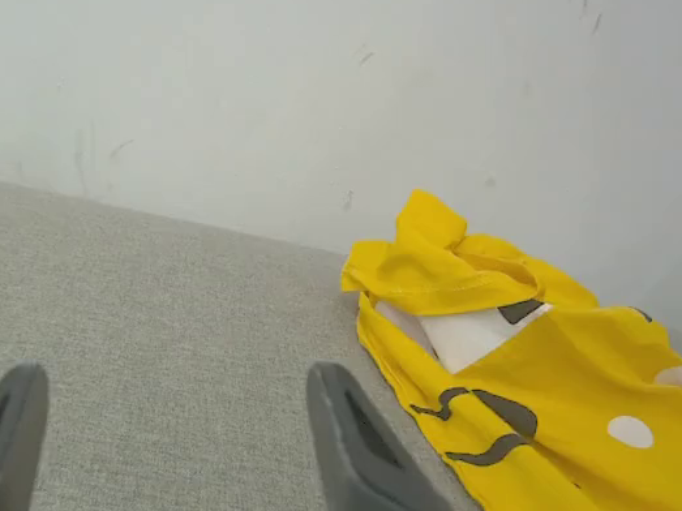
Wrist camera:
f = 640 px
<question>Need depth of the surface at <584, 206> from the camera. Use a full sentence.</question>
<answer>Along the camera's viewing axis, the surface at <584, 206> is 0.681 metres out.</answer>
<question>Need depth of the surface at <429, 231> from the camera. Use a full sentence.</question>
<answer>Along the camera's viewing axis, the surface at <429, 231> is 0.366 metres out.</answer>
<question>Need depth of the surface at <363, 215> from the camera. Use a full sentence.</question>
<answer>Along the camera's viewing axis, the surface at <363, 215> is 0.652 metres out.</answer>
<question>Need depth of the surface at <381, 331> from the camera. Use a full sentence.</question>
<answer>Along the camera's viewing axis, the surface at <381, 331> is 0.338 metres out.</answer>
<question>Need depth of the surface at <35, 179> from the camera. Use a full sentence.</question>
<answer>Along the camera's viewing axis, the surface at <35, 179> is 0.583 metres out.</answer>
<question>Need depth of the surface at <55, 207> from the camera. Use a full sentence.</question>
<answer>Along the camera's viewing axis, the surface at <55, 207> is 0.408 metres out.</answer>
